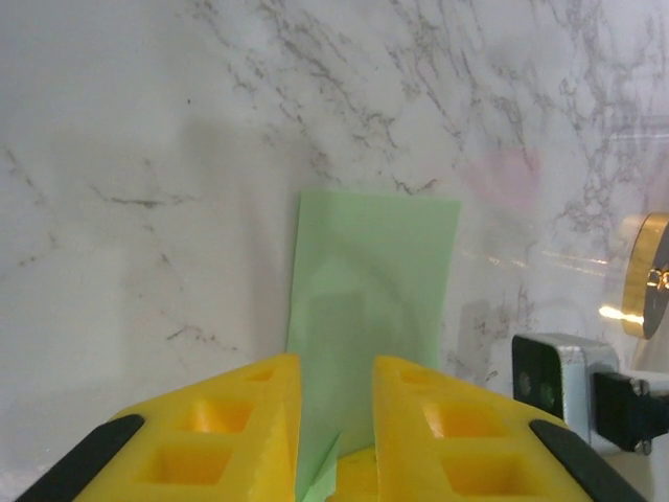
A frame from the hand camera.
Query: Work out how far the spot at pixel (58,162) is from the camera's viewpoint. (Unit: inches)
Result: I'd estimate 3.7 in.
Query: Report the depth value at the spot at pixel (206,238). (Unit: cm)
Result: The spot at pixel (206,238) sits about 12.1 cm away.
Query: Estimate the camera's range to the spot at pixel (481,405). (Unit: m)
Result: It's about 0.068 m away.
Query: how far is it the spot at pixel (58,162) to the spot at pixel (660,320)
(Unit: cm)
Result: Roughly 64.3 cm.
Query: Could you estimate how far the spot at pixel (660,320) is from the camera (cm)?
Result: I'd estimate 51.1 cm.
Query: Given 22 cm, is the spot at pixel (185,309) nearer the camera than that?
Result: Yes.
